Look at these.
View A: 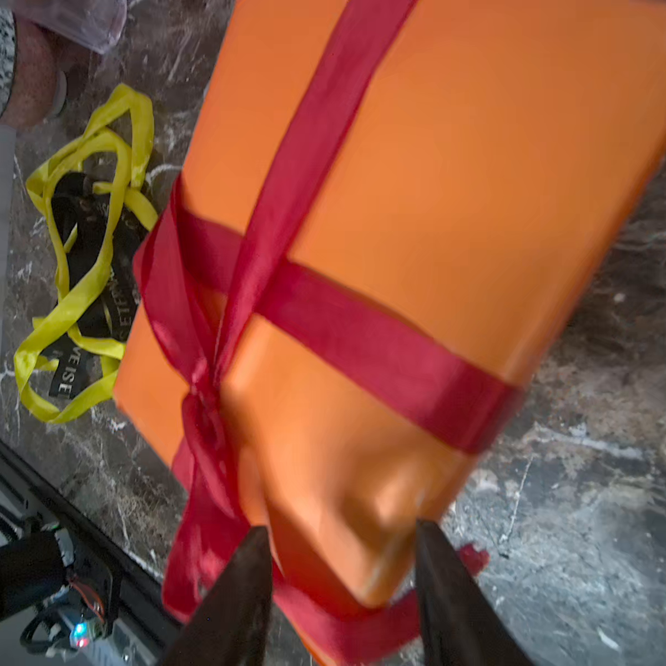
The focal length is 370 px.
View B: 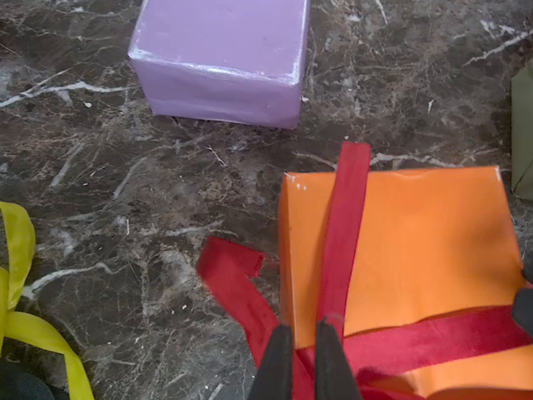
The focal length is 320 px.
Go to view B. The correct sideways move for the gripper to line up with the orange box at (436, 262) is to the right.
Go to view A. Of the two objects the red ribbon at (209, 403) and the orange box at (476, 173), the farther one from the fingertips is the orange box.
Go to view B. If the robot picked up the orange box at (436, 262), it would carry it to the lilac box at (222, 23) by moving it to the left in the frame.
